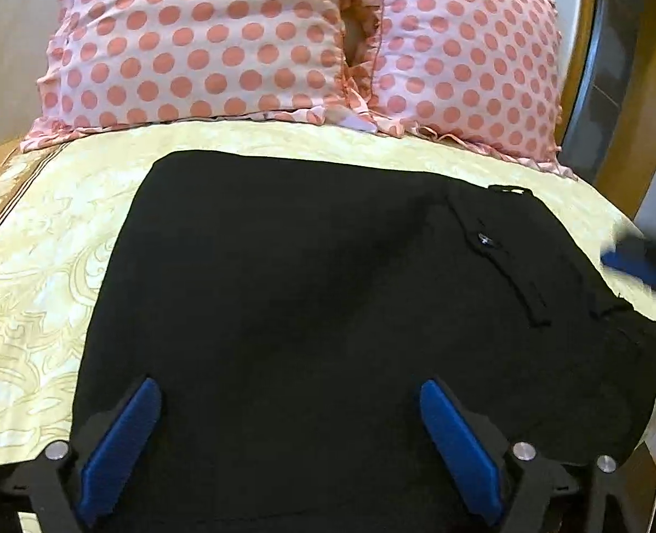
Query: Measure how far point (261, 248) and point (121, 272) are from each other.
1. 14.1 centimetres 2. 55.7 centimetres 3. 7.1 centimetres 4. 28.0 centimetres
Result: 3.
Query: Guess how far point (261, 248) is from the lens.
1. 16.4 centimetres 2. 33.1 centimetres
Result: 1.
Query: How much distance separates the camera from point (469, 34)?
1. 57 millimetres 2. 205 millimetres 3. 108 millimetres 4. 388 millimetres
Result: 4.
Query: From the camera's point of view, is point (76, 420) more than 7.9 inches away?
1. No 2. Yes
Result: 1.
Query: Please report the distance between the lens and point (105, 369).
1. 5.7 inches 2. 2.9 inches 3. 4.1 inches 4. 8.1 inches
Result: 3.
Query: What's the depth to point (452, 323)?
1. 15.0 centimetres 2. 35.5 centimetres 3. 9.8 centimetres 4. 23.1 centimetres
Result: 1.
